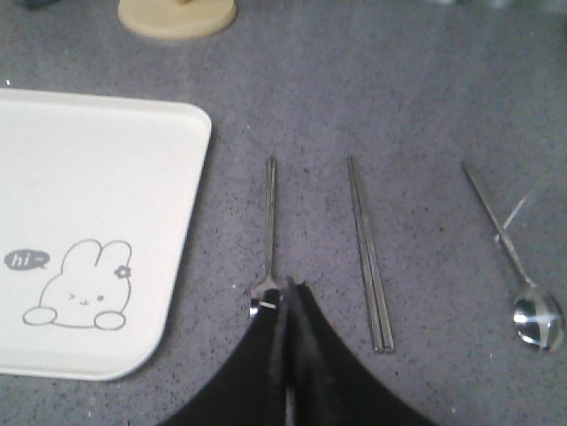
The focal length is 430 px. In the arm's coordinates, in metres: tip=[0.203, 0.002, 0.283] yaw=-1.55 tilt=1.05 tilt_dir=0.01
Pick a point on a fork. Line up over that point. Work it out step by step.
Fork: pixel (269, 209)
Going straight down, the gripper lands: below the picture
Offset right in the picture ≈ -0.012 m
Offset up in the picture ≈ 0.180 m
Picture right, in the arm's axes = (cos(yaw), sin(yaw)) = (cos(-1.55), sin(-1.55)) = (0.021, -1.000)
Picture up, in the arm's axes = (-sin(yaw), cos(yaw)) = (1.000, 0.021)
Move = offset right × picture right + offset up × picture up = -0.012 × (0.021, -1.000) + 0.180 × (1.000, 0.021) = (0.180, 0.016) m
Goal = tip + move = (0.203, 0.002) + (0.180, 0.016) = (0.383, 0.018) m
Distance to move = √(0.180² + 0.016²) = 0.181 m
Lined up before moving (within 0.02 m)? 0.181 ≥ 0.02, so no
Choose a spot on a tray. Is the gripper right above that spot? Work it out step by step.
Tray: pixel (89, 177)
Going straight down, the gripper lands: below the picture
Offset right in the picture ≈ -0.168 m
Offset up in the picture ≈ 0.210 m
Picture right, in the arm's axes = (cos(yaw), sin(yaw)) = (cos(-1.55), sin(-1.55)) = (0.021, -1.000)
Picture up, in the arm's axes = (-sin(yaw), cos(yaw)) = (1.000, 0.021)
Move = offset right × picture right + offset up × picture up = -0.168 × (0.021, -1.000) + 0.210 × (1.000, 0.021) = (0.206, 0.172) m
Goal = tip + move = (0.203, 0.002) + (0.206, 0.172) = (0.409, 0.174) m
Distance to move = √(0.206² + 0.172²) = 0.268 m
Lined up (within 0.02 m)? 0.268 ≥ 0.02, so no
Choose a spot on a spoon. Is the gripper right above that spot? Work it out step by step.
Spoon: pixel (507, 245)
Going straight down, the gripper lands: below the picture
Offset right in the picture ≈ 0.178 m
Offset up in the picture ≈ 0.147 m
Picture right, in the arm's axes = (cos(yaw), sin(yaw)) = (cos(-1.55), sin(-1.55)) = (0.021, -1.000)
Picture up, in the arm's axes = (-sin(yaw), cos(yaw)) = (1.000, 0.021)
Move = offset right × picture right + offset up × picture up = 0.178 × (0.021, -1.000) + 0.147 × (1.000, 0.021) = (0.151, -0.175) m
Goal = tip + move = (0.203, 0.002) + (0.151, -0.175) = (0.354, -0.173) m
Distance to move = √(0.151² + (-0.175)²) = 0.231 m
Lined up (within 0.02 m)? 0.231 ≥ 0.02, so no
